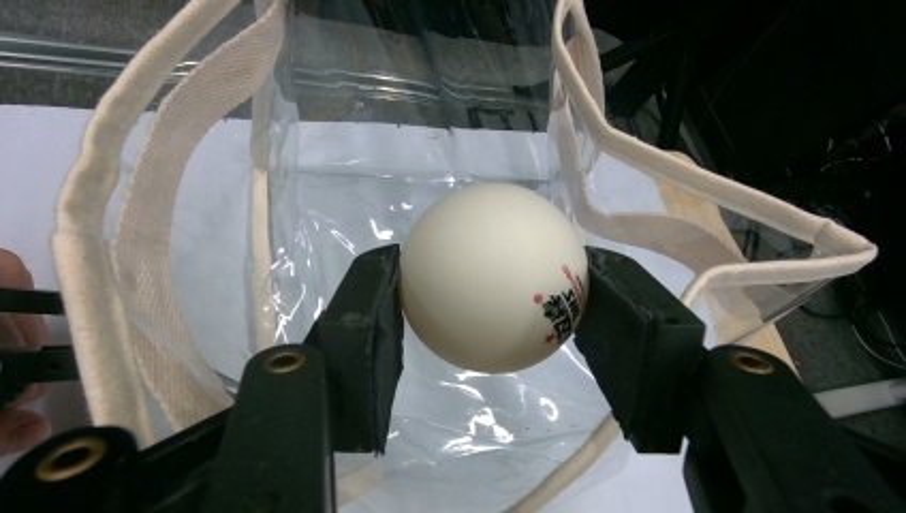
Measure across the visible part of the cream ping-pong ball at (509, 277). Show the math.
Actual span ≈ 3.5 cm
Endpoints: (400, 277), (586, 277)
Span in the image = 586 − 400 = 186 px
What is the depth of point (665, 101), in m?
1.325
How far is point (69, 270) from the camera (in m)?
0.096
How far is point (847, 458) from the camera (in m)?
0.051
